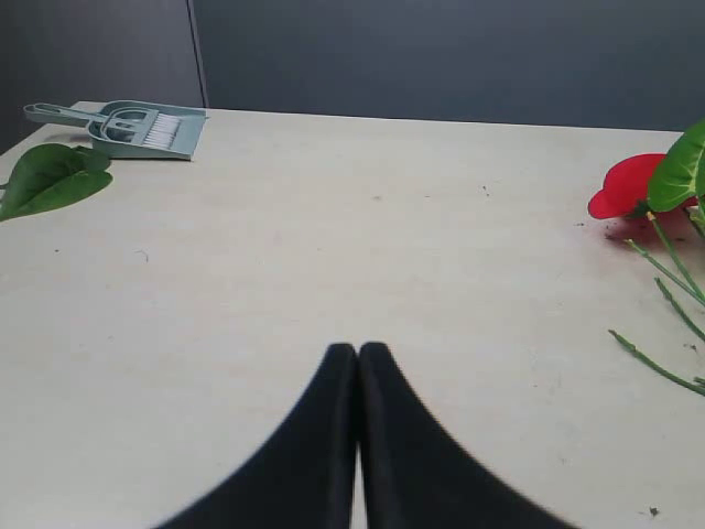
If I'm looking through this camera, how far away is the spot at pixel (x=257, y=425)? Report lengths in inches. Approximately 11.8in.
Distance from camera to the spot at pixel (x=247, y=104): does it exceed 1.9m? Nope.
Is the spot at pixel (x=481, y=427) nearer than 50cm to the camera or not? Yep.
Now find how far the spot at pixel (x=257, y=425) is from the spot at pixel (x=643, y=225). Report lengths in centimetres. About 36.5cm, straight-line.
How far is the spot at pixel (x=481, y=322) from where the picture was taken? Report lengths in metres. That's 0.371m.
